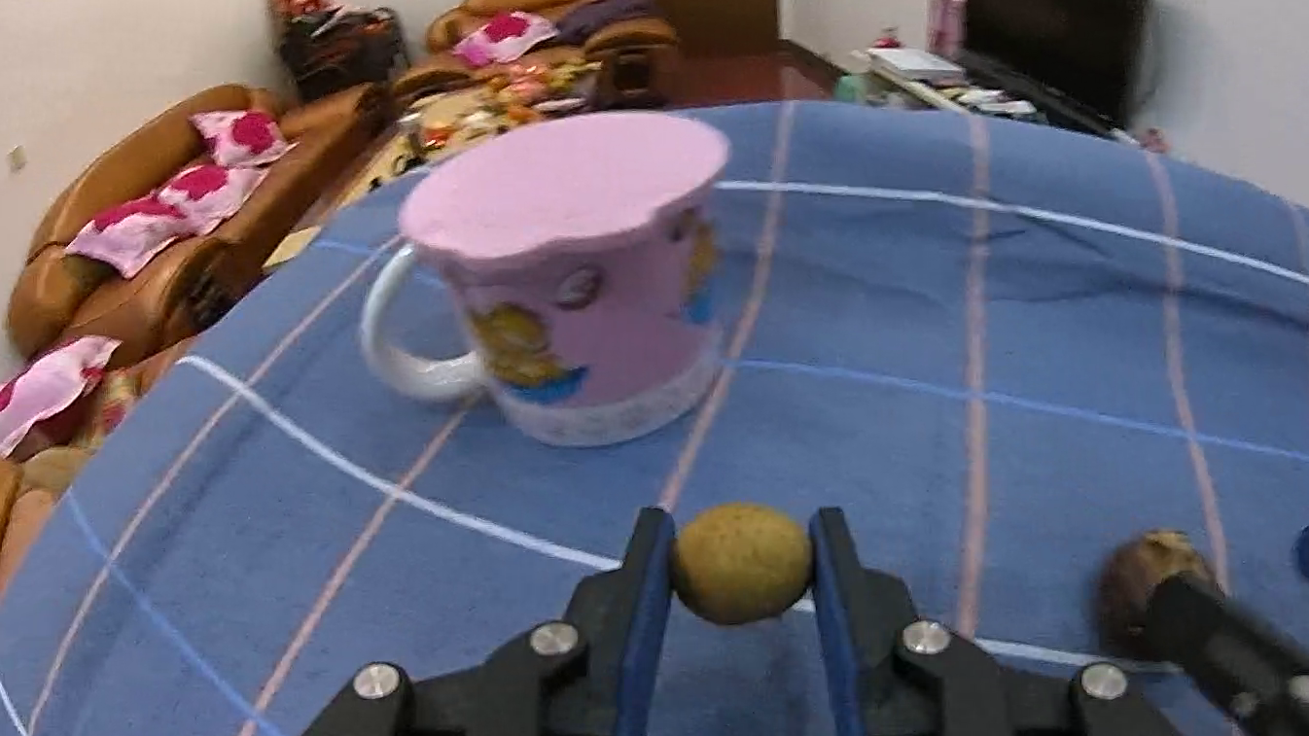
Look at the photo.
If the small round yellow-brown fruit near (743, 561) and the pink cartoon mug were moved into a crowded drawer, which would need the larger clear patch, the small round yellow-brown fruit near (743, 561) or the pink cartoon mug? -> the pink cartoon mug
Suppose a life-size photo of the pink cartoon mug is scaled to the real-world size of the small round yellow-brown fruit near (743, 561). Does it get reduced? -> yes
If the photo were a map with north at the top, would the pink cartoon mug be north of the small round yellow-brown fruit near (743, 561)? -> yes
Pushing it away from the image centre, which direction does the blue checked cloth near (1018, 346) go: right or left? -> right
